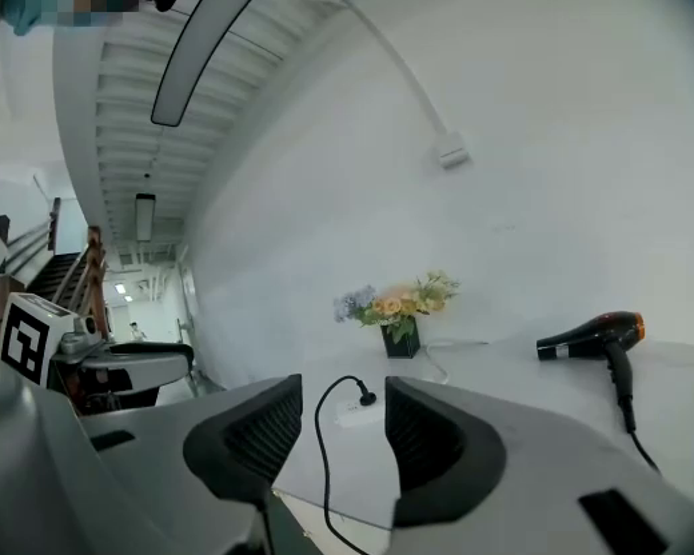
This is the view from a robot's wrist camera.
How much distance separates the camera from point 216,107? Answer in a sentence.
The distance between the camera and point 216,107 comes out to 1.177 metres.
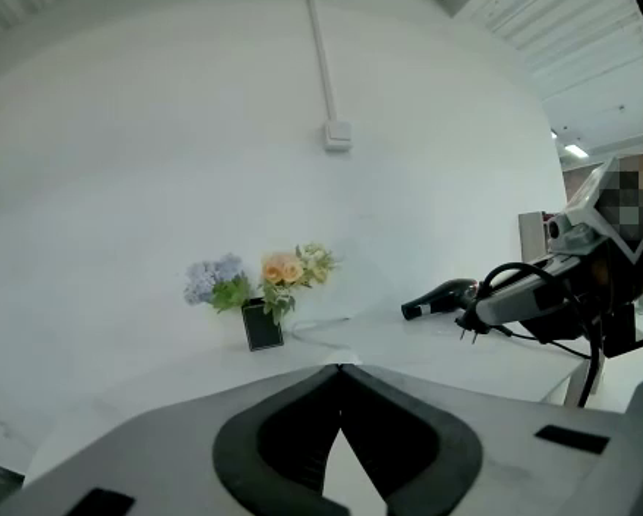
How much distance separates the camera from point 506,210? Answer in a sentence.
The distance between the camera and point 506,210 comes out to 0.905 metres.
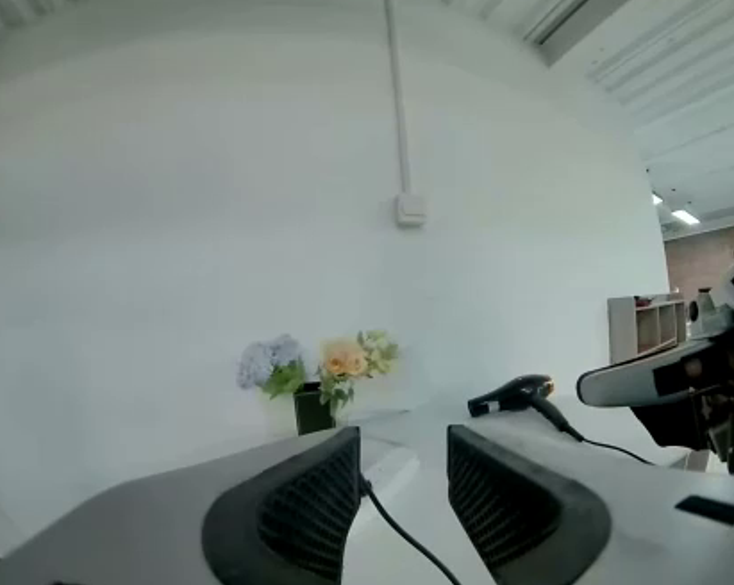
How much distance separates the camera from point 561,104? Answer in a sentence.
The distance between the camera and point 561,104 comes out to 1.115 metres.
